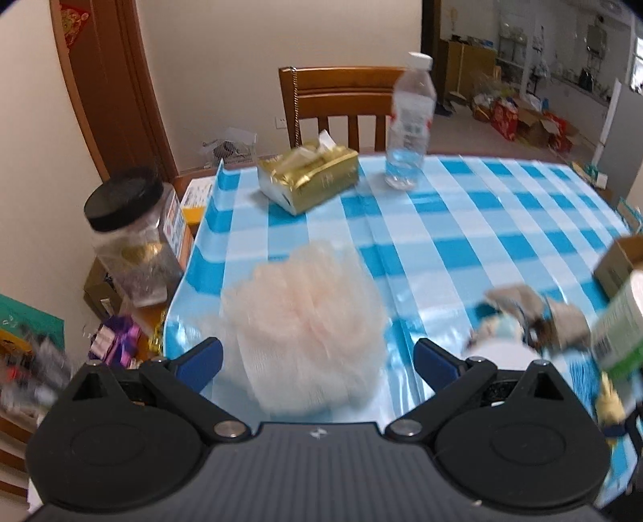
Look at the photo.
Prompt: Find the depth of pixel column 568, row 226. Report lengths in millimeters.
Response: 397 mm

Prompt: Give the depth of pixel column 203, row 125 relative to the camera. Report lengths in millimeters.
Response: 1737 mm

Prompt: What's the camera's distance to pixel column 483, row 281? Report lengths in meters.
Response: 0.330 m

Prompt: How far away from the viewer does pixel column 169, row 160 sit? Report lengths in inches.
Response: 70.4 in

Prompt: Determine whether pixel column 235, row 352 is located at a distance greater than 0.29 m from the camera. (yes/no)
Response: no

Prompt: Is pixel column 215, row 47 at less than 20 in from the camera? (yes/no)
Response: no

